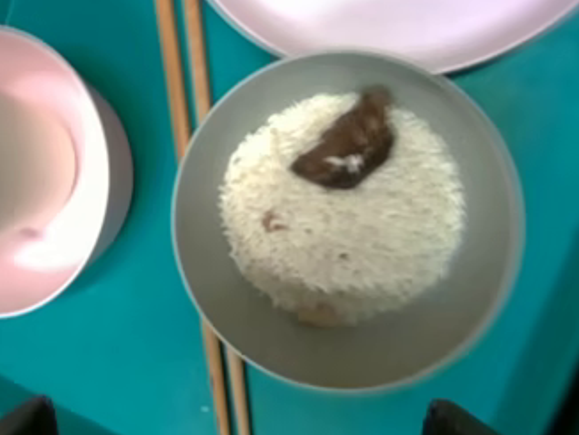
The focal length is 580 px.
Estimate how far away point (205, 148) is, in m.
0.216
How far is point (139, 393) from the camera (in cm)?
27.8
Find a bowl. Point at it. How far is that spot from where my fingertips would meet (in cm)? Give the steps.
Where the fingertips would meet: at (235, 429), depth: about 9.5 cm
Bowl: at (377, 354), depth: about 21.7 cm
Forward = object depth - fingertip depth = 21.7 - 9.5 = 12.2 cm
Right of the fingertips: about 5.3 cm
Down from the fingertips: about 1.7 cm
Straight-line distance = sqrt(forward^2 + right^2 + down^2) = sqrt(12.2^2 + 5.3^2 + 1.7^2) = 13.4 cm
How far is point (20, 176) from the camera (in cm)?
22.3
